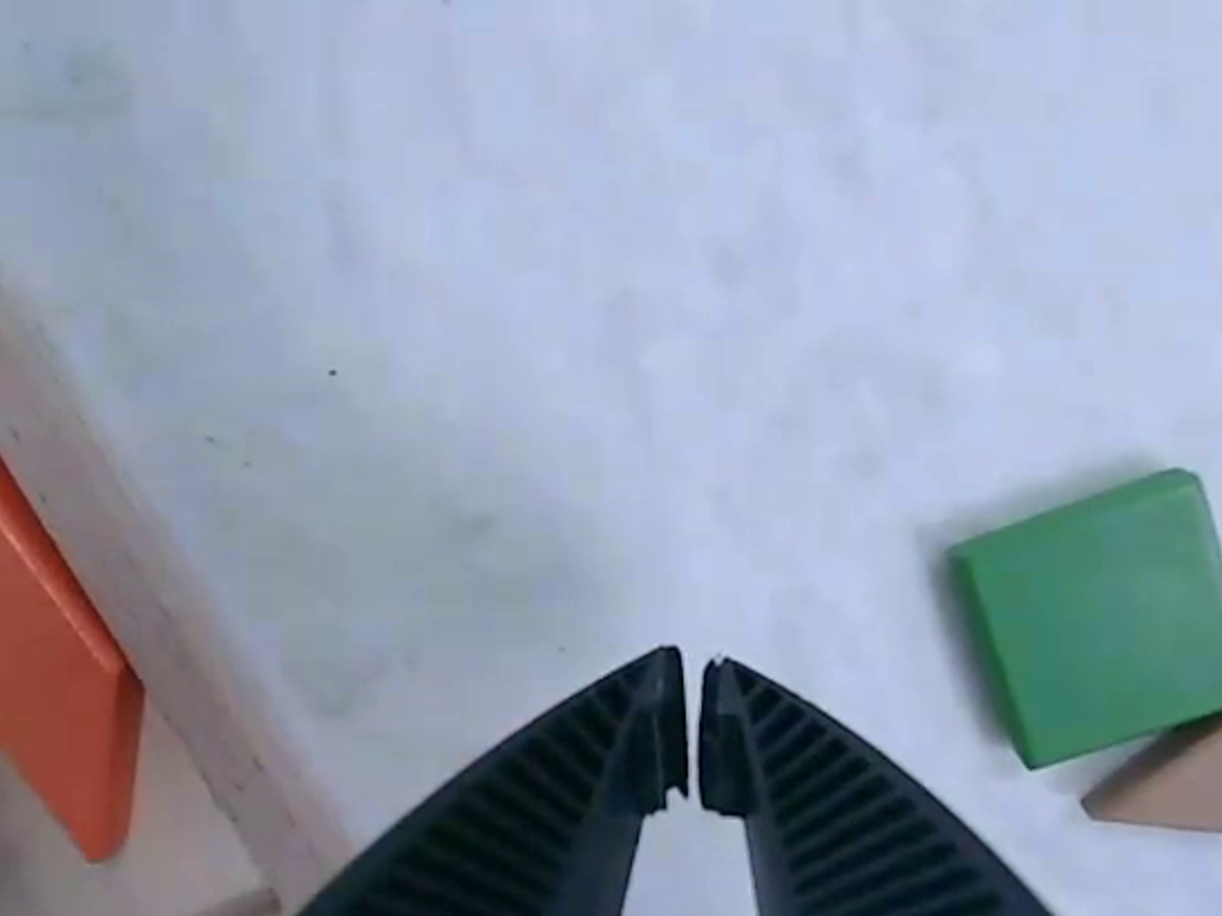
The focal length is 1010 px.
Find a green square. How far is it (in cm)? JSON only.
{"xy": [1104, 624], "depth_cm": 15.3}
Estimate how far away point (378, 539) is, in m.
0.167
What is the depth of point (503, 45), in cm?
15.0
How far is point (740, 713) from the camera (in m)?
0.119
